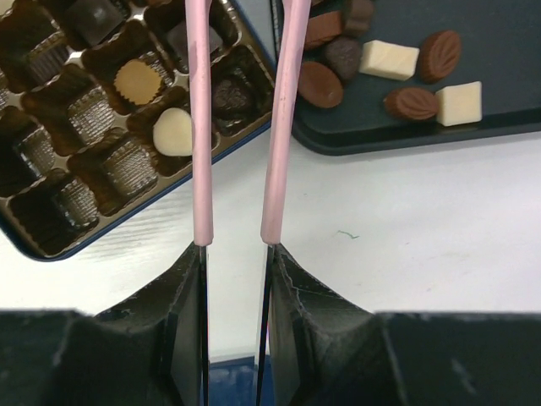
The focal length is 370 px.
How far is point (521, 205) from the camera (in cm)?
28.8
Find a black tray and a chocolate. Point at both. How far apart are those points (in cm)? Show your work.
Black tray: pixel (530, 38), depth ≈ 26.6 cm
Chocolate: pixel (320, 90), depth ≈ 24.7 cm
Offset in the image plane ≈ 16.5 cm
Depth offset = 26.6 - 24.7 = 1.9 cm
Total distance = √(offset in the image plane² + depth offset²) = √(16.5² + 1.9²) = 16.6 cm
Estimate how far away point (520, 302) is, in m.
0.303
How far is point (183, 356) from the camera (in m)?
0.075
